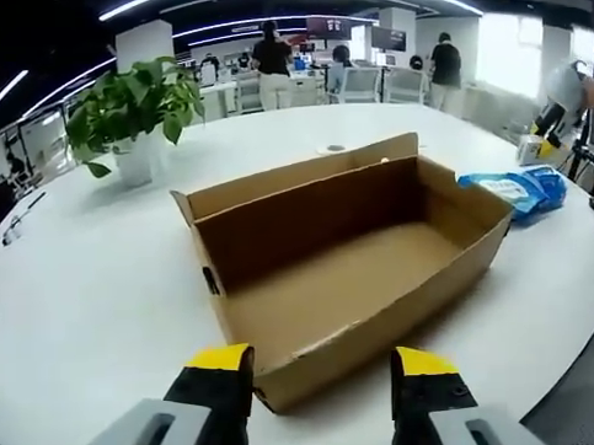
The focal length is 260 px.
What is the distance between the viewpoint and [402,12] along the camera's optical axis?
3784 millimetres

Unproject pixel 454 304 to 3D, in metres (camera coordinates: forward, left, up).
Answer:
(0.223, -0.161, -0.085)

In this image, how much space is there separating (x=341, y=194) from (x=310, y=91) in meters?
2.905

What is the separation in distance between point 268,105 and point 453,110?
2.468 meters

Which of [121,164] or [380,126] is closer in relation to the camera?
[121,164]

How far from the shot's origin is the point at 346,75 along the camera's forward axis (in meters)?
2.365

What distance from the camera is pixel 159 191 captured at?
1.647 feet

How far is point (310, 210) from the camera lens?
284mm

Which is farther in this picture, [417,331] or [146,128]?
[146,128]

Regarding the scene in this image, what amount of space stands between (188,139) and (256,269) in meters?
0.701

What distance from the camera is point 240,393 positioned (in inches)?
2.90

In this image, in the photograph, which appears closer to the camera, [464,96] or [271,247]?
[271,247]

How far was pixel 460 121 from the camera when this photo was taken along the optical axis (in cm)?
86.4

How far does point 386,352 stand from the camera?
0.638 feet

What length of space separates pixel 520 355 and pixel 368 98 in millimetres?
2974

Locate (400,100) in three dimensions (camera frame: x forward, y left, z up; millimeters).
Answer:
(2786, -1252, 1541)

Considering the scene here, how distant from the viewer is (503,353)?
0.534 ft

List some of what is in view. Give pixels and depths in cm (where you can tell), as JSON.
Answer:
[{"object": "wipes pack", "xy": [514, 189], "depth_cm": 32.8}, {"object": "potted plant", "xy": [133, 118], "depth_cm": 42.1}, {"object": "white round table", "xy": [65, 278]}, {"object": "open brown shoe box", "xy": [330, 259], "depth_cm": 29.4}]
